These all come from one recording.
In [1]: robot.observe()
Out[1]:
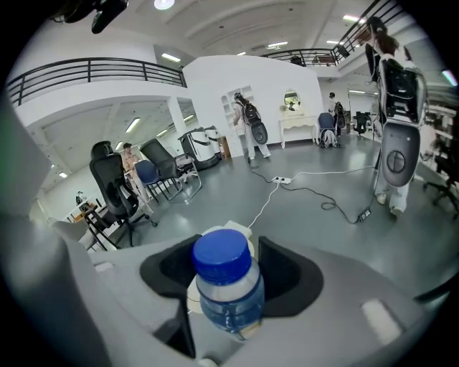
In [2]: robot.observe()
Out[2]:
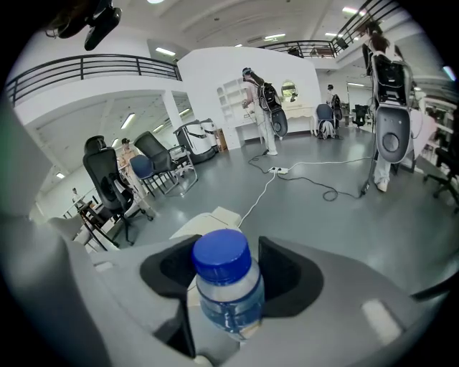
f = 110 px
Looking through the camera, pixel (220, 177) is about 1.7 m away.
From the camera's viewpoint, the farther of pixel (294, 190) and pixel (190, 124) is pixel (190, 124).
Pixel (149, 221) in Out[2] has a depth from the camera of 1.2 m.
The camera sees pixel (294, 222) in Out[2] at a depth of 0.7 m.
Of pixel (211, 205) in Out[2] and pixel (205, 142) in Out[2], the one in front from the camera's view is pixel (211, 205) in Out[2].
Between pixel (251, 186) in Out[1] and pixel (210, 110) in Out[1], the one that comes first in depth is pixel (251, 186) in Out[1].
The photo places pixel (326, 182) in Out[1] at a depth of 1.0 m.
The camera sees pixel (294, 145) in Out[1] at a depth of 2.7 m.
